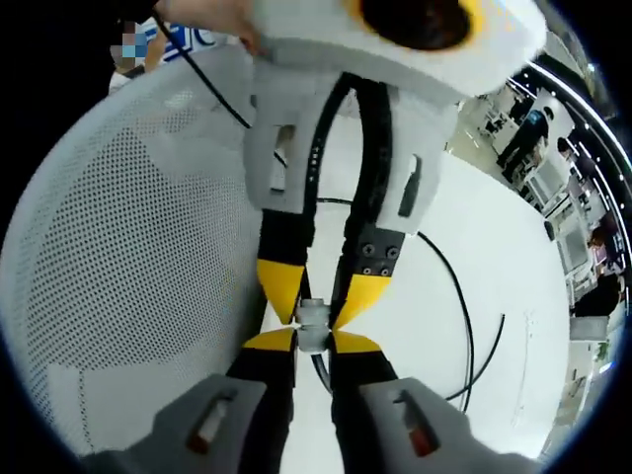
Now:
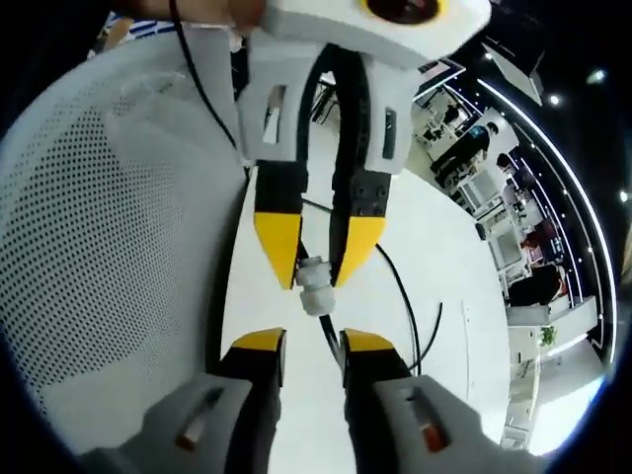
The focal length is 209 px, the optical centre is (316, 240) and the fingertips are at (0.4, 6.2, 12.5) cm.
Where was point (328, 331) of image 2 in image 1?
[319, 366]
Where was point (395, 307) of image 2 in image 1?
[453, 322]
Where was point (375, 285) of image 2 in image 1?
[433, 295]
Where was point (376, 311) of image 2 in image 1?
[431, 327]
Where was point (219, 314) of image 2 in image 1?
[258, 323]
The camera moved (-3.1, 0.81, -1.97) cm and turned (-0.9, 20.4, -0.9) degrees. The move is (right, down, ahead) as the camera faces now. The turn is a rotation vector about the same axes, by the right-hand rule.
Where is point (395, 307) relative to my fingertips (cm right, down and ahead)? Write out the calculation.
In image 1: (453, 322)
Lens distortion: too large to triangulate
Depth ≈ 33.0 cm
Right of the camera ≈ 13.7 cm
Down from the camera ≈ 11.6 cm
Offset = (right, down, depth) − fingertips = (13.7, 11.6, 33.0) − (0.4, 6.2, 12.5) = (13.3, 5.4, 20.5) cm
Between the fingers? no
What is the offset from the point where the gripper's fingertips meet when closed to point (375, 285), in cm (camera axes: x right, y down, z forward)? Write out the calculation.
In image 1: (433, 295)
Lens distortion: too large to triangulate
Depth ≈ 33.1 cm
Right of the camera ≈ 9.9 cm
Down from the camera ≈ 7.5 cm
Offset = (right, down, depth) − fingertips = (9.9, 7.5, 33.1) − (0.4, 6.2, 12.5) = (9.5, 1.3, 20.6) cm
Between the fingers? no
